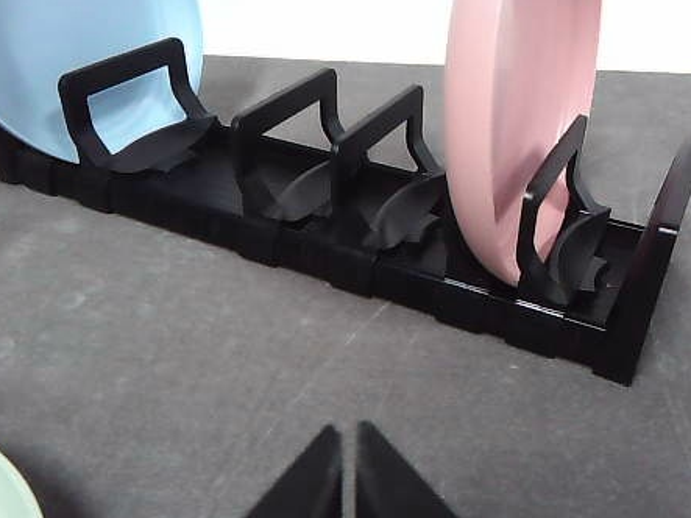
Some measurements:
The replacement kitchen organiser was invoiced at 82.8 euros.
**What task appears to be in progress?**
Placing plates in a rack

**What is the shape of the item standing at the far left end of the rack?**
Round and flat

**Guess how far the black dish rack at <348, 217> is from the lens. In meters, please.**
0.36 m

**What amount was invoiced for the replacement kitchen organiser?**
The replacement kitchen organiser was invoiced at 82.8 euros.

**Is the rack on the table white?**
No, it is black.

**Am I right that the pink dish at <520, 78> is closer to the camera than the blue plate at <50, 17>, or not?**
Yes

